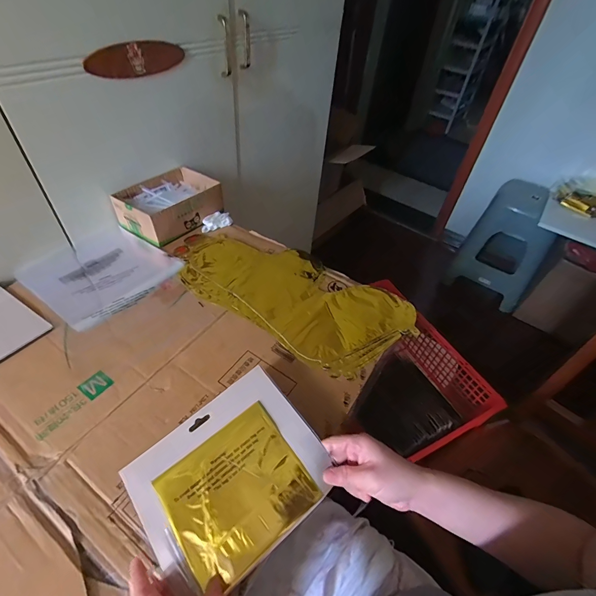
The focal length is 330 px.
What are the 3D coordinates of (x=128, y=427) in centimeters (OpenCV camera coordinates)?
(-20.8, 15.9, 40.4)

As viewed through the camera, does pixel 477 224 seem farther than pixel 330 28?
Yes

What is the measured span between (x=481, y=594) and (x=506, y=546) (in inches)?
12.94

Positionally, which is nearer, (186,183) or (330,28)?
(186,183)

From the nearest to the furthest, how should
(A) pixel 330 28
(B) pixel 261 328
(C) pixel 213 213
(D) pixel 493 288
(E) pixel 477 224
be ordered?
(B) pixel 261 328, (C) pixel 213 213, (A) pixel 330 28, (D) pixel 493 288, (E) pixel 477 224

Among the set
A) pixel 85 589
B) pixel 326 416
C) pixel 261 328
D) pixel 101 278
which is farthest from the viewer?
pixel 101 278

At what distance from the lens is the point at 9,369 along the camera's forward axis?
450 millimetres

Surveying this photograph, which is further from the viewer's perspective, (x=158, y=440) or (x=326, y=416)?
(x=326, y=416)

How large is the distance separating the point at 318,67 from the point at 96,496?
4.229ft

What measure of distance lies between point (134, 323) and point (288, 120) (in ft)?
3.73

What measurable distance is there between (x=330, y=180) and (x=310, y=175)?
603mm

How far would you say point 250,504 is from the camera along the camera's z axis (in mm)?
348

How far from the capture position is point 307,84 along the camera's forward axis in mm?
1188

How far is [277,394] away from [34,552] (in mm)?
277

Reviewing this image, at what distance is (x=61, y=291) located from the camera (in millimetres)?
554

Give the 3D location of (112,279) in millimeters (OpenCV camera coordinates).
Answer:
(-327, -33, 581)

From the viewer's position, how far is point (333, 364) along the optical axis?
49.6 cm

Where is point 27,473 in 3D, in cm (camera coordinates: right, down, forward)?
(-29.8, 19.3, 36.3)

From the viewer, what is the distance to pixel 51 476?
1.189 feet

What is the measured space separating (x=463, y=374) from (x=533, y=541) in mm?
565

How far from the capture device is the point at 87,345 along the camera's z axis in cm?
47.8

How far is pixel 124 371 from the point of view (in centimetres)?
45.2

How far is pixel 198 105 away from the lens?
0.77 metres
